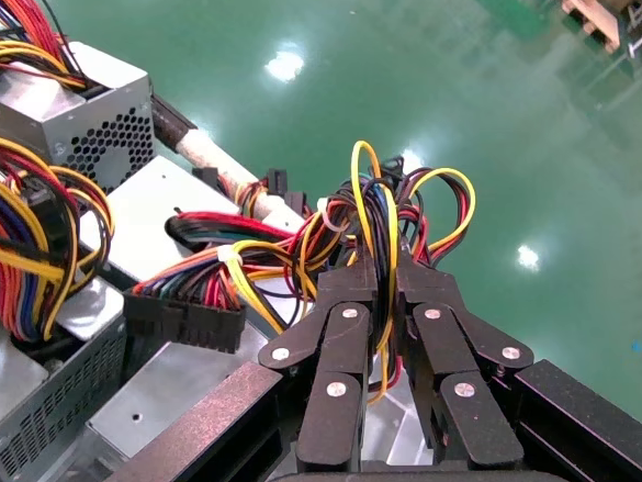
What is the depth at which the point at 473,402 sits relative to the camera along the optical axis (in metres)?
0.082

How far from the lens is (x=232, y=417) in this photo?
3.33 inches

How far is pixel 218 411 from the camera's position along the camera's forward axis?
0.284 ft

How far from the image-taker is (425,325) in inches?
4.23

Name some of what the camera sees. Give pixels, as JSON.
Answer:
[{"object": "wires", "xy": [400, 215]}]

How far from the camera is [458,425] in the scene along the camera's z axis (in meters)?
0.077
